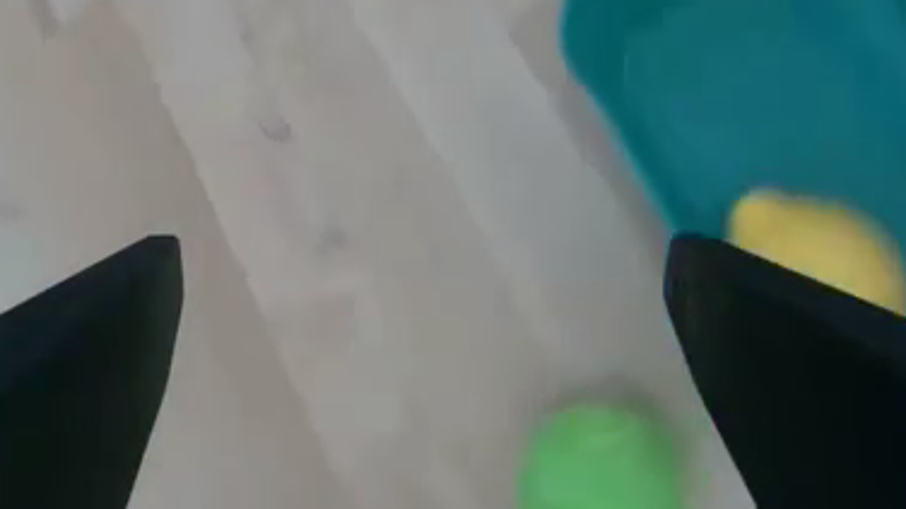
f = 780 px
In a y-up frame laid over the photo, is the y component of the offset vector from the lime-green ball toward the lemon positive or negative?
positive
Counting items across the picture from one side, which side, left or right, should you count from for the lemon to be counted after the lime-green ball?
left
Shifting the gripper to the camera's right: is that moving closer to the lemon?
yes
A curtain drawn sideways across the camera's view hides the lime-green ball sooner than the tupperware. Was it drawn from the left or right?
left
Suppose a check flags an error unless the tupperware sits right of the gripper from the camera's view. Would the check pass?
yes
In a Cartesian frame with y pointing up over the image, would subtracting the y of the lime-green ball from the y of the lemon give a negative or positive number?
positive
